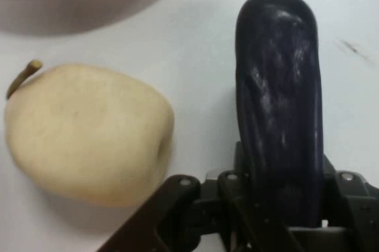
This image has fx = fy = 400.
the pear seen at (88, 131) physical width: 8.8 cm.
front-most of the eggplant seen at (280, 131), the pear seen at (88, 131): The eggplant.
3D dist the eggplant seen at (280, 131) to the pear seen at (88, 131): 8.9 cm.
